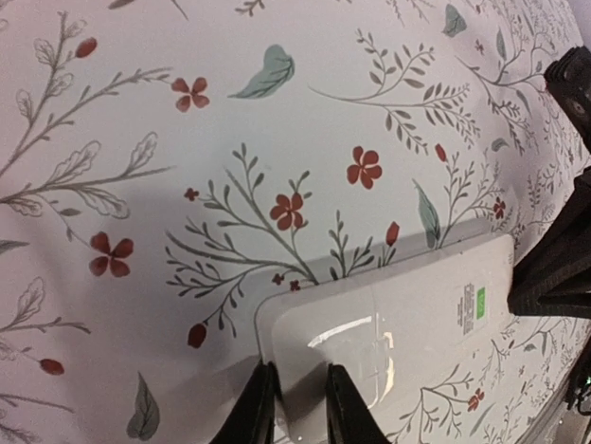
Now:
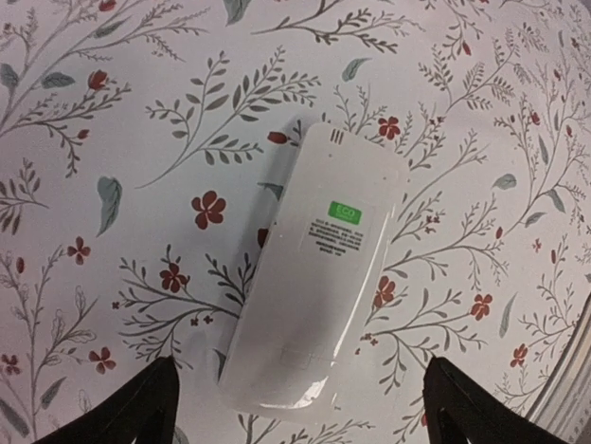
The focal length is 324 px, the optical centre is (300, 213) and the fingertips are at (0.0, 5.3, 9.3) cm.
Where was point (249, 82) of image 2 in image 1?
[441, 90]
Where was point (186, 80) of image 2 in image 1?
[399, 41]
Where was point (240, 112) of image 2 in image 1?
[426, 107]
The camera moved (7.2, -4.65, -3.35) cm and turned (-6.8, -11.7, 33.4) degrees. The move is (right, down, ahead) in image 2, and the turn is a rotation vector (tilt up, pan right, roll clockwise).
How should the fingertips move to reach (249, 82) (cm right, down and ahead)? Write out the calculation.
Same point in image 1: (441, 90)
Lens distortion: noticeable, but triangulation still works here
Corrected for the turn = (441, 90) rotated by (6.8, 11.7, -33.4) degrees = (414, -58)
Shift in x = 414 − 249 = 165 px
Pixels from centre = 414 − 300 = 114 px
Depth = (focal length × move right − pixels from centre × move ahead) / shift = (324 × 7.2 − 114 × (-3.35)) / 165 = (2332.8 − (-381.9)) / 165 = 2714.7 / 165 = 16.5 cm
Right of the camera ≈ -2.7 cm
Down from the camera ≈ -7.1 cm
From the fingertips = (right, down, depth) − fingertips = (-2.7, -7.1, 16.5) − (0.0, 5.3, 9.3) = (-2.7, -12.4, 7.2) cm
Would closing now pinch that exact spot? no
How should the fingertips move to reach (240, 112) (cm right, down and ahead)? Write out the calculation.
Same point in image 1: (426, 107)
Lens distortion: noticeable, but triangulation still works here
Corrected for the turn = (426, 107) rotated by (6.8, 11.7, -33.4) degrees = (409, -29)
Shift in x = 409 − 240 = 169 px
Pixels from centre = 409 − 300 = 109 px
Depth = (focal length × move right − pixels from centre × move ahead) / shift = (324 × 7.2 − 109 × (-3.35)) / 169 = (2332.8 − (-365.15)) / 169 = 2697.95 / 169 = 16.0 cm
Right of the camera ≈ -3.1 cm
Down from the camera ≈ -5.2 cm
From the fingertips = (right, down, depth) − fingertips = (-3.1, -5.2, 16.0) − (0.0, 5.3, 9.3) = (-3.1, -10.5, 6.7) cm
Would closing now pinch that exact spot? no
